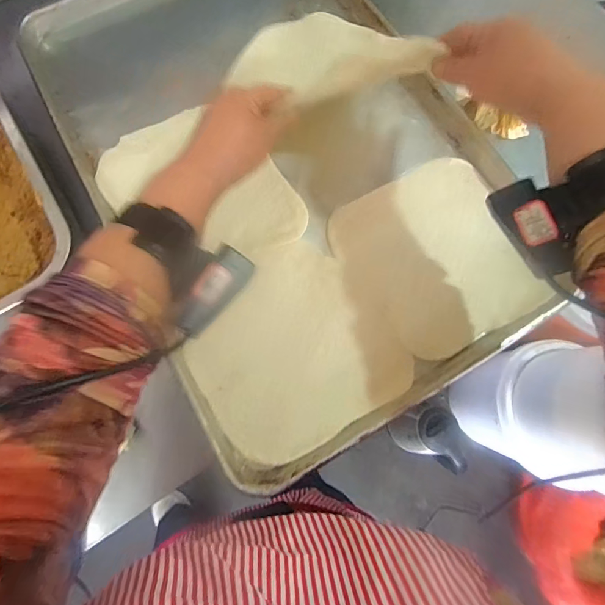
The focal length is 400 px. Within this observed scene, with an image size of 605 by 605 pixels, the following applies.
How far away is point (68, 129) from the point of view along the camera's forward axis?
0.424 metres

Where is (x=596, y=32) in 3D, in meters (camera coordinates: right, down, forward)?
(0.464, -0.431, 0.608)

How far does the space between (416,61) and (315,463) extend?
361 millimetres

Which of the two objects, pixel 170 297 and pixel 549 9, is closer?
pixel 170 297

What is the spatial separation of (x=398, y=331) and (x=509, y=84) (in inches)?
9.25

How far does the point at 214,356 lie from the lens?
1.318 ft

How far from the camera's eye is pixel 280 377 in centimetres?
40.9

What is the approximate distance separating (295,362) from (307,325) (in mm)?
39

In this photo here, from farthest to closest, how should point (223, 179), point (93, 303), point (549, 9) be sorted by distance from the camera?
point (549, 9) > point (223, 179) > point (93, 303)

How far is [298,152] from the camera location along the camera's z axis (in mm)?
445

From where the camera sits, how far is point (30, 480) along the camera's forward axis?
0.674ft

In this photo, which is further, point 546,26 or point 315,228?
point 546,26

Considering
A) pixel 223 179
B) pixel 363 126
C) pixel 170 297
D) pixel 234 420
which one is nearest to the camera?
pixel 170 297

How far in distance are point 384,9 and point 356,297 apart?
2.211 feet

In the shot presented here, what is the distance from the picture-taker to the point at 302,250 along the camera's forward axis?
0.426 metres

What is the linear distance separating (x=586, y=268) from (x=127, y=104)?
0.509 metres

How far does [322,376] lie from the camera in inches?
16.07

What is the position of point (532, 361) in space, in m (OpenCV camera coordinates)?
(0.526, 0.126, 0.991)

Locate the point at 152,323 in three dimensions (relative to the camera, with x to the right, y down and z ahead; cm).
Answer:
(-9.9, 1.2, 26.4)

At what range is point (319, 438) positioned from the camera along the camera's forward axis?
394 mm

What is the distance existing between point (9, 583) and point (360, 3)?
60.7cm

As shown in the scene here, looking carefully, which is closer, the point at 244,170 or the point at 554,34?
the point at 244,170

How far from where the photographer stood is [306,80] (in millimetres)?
328
